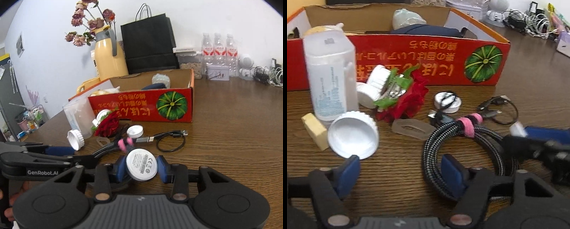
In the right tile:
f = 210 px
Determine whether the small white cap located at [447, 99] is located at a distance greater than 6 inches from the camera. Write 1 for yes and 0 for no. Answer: 1
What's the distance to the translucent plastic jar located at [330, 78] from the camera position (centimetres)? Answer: Approximately 14.8 centimetres.
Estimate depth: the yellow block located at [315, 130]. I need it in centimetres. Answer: Approximately 15.5 centimetres.
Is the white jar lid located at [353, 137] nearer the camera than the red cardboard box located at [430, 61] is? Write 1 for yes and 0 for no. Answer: 1
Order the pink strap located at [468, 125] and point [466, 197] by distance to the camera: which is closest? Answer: Point [466, 197].
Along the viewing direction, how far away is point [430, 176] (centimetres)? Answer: Approximately 15.8 centimetres.
